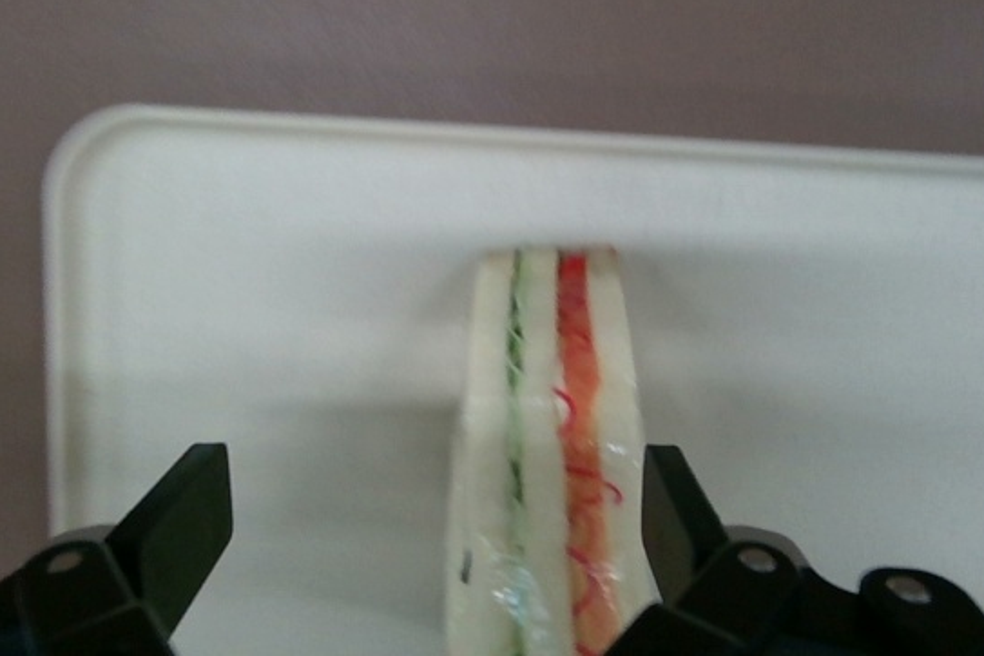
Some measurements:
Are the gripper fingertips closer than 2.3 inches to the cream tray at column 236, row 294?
No
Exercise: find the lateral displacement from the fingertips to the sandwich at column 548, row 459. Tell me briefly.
Just about 1.0 inches to the right.
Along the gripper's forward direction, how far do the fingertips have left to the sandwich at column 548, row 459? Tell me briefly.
0.3 inches in the pointing direction.
